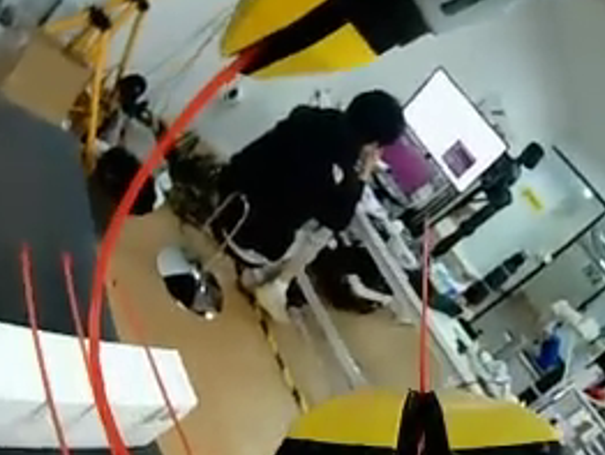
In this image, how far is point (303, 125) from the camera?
1.633m

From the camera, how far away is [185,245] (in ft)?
7.595

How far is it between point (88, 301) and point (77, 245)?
3.27 inches

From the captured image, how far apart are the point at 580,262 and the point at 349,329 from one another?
370.3 cm

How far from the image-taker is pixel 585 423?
164.5 cm

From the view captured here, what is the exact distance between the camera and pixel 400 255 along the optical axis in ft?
6.636

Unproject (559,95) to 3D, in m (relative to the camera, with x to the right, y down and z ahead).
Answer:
(2.878, -1.487, 4.811)

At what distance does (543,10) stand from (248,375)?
3.676 metres

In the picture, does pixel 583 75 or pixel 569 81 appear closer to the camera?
pixel 583 75

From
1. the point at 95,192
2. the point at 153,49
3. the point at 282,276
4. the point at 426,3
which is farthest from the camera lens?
the point at 153,49

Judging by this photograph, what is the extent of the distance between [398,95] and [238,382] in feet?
8.549

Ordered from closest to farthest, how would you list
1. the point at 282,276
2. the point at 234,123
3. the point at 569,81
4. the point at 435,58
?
the point at 282,276, the point at 234,123, the point at 435,58, the point at 569,81

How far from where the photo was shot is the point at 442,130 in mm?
2432

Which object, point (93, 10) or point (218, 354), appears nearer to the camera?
point (93, 10)

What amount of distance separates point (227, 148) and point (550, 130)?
4131 millimetres

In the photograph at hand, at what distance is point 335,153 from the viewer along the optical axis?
1.571 meters

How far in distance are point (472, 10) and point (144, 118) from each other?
2.644m

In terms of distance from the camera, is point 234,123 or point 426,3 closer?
point 426,3

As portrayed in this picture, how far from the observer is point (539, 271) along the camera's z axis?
546.7 centimetres

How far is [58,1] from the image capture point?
6.367 ft

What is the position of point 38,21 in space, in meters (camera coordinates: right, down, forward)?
(-1.355, -0.920, 1.979)

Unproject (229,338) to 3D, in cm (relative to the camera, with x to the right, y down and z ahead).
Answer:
(-33.4, 48.5, 210.7)

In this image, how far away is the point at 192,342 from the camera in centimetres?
188.4
